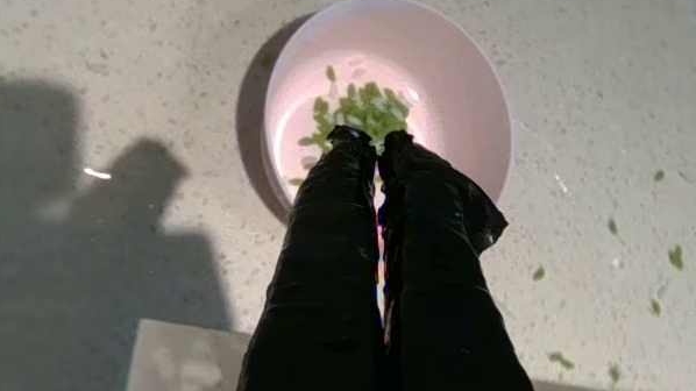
<question>Find the distance between the spot at pixel x=7, y=59 and the camera.</question>
<answer>30.2 cm</answer>
<question>I need to know: is the spot at pixel x=68, y=379 over 69 cm from the camera?</question>
<answer>no</answer>
<question>Guess how far the spot at pixel x=178, y=353 is from the lens.</question>
<answer>31.7 cm</answer>
<question>Depth comparison between the spot at pixel x=92, y=201 and the spot at pixel x=591, y=349: which is farther?</question>
<answer>the spot at pixel x=591, y=349</answer>
